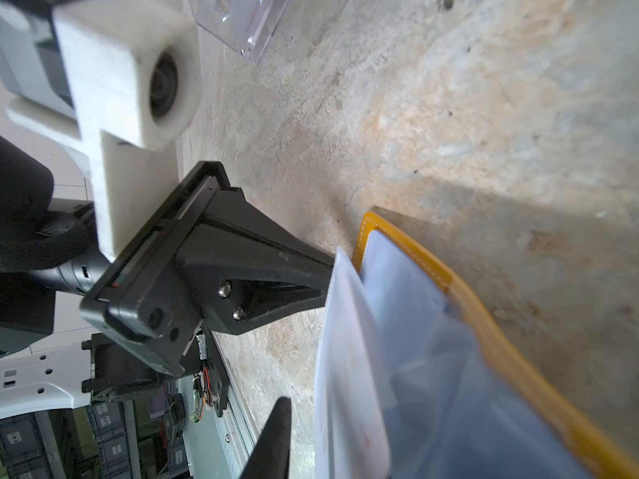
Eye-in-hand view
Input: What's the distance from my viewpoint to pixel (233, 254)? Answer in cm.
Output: ~11.6cm
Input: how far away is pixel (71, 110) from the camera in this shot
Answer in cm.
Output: ~7.6cm
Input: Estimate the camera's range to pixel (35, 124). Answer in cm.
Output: ~7.9cm
